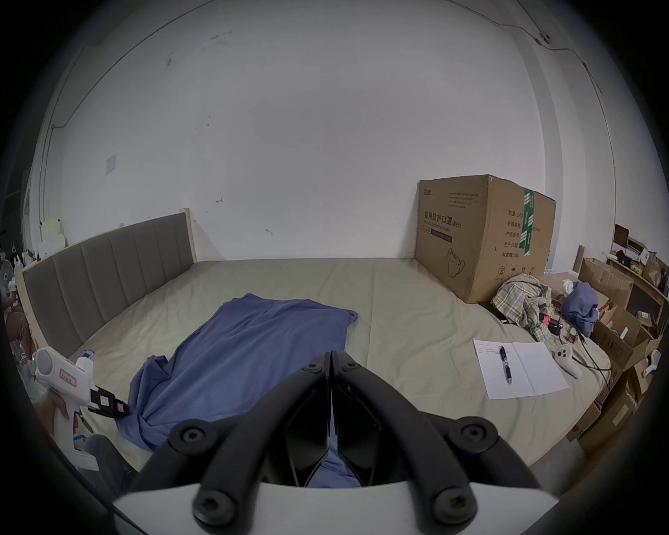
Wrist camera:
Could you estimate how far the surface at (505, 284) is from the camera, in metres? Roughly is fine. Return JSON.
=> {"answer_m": 0.59}
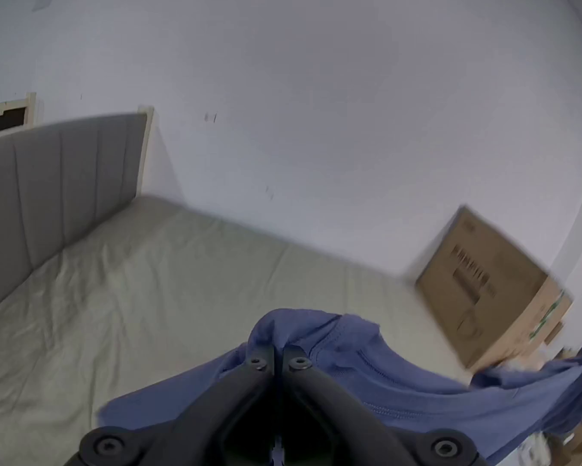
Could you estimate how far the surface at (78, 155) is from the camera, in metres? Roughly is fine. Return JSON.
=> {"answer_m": 0.48}
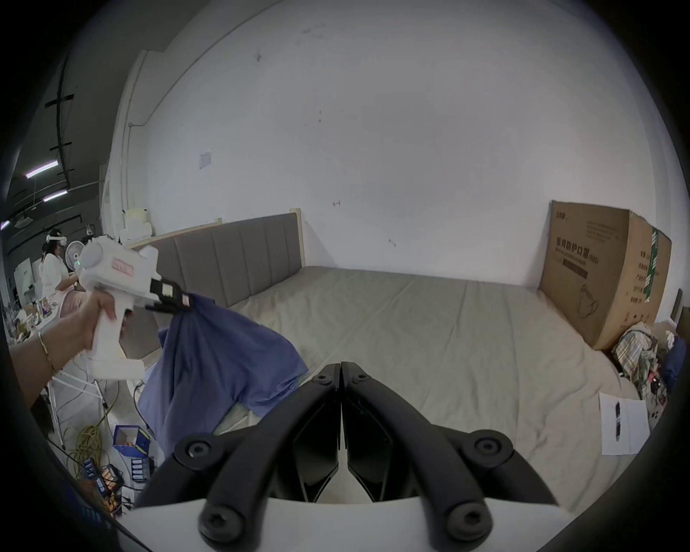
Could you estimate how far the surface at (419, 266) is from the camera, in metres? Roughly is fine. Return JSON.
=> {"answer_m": 1.08}
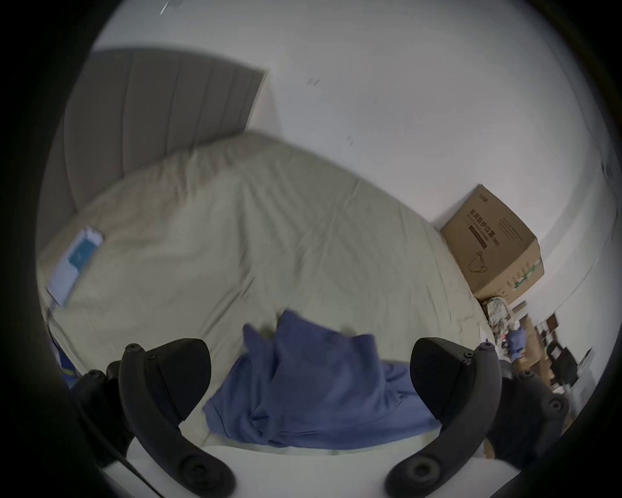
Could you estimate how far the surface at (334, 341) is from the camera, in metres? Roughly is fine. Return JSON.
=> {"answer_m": 0.27}
